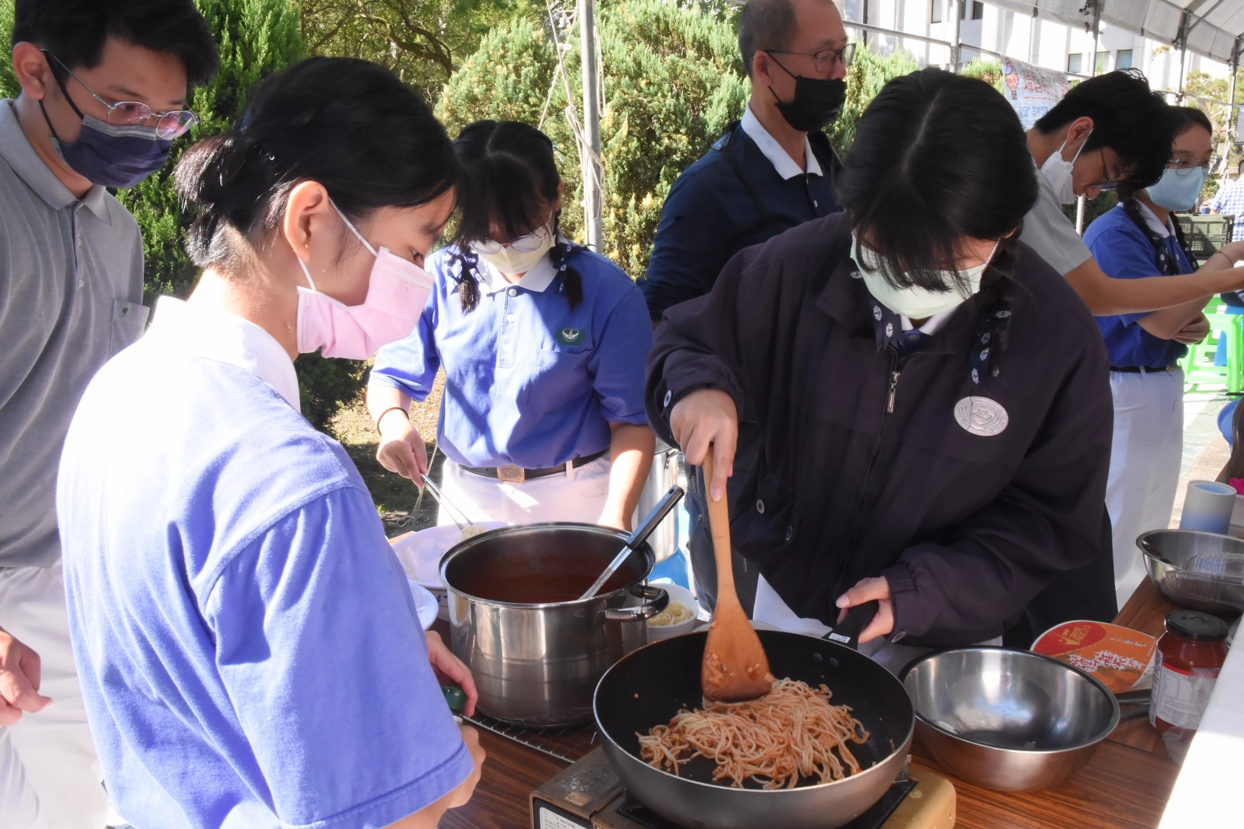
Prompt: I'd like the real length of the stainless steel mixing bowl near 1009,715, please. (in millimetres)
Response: 205 millimetres

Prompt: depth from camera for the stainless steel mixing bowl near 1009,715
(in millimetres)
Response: 1238 millimetres

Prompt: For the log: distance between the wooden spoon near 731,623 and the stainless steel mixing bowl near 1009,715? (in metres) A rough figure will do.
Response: 0.32 metres

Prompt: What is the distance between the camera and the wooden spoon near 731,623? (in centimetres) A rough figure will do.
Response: 115 centimetres

